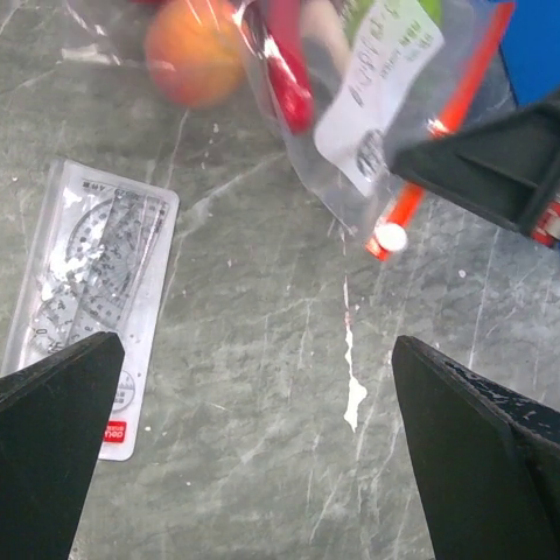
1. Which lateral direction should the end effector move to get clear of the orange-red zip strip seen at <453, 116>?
Left.
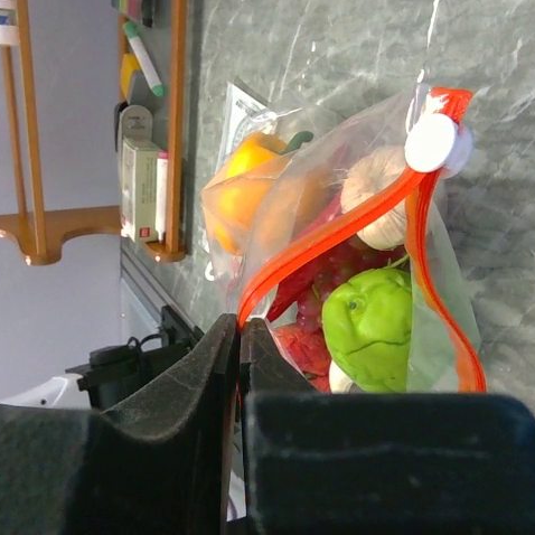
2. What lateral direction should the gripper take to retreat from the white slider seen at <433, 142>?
Left.
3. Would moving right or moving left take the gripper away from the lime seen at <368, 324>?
Left.
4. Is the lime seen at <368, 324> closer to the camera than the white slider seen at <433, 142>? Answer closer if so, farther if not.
Farther.
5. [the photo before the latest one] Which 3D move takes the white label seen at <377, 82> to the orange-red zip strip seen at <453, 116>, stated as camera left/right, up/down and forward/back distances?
4.6 centimetres right, then 1.4 centimetres down, then 1.5 centimetres forward.
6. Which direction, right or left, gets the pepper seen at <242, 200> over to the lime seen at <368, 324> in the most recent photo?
Right.
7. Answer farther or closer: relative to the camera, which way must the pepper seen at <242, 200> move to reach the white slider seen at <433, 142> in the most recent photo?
Closer.
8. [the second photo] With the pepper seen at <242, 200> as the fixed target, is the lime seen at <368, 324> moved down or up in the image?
Up.
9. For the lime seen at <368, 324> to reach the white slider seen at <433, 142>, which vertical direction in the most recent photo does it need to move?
Up.
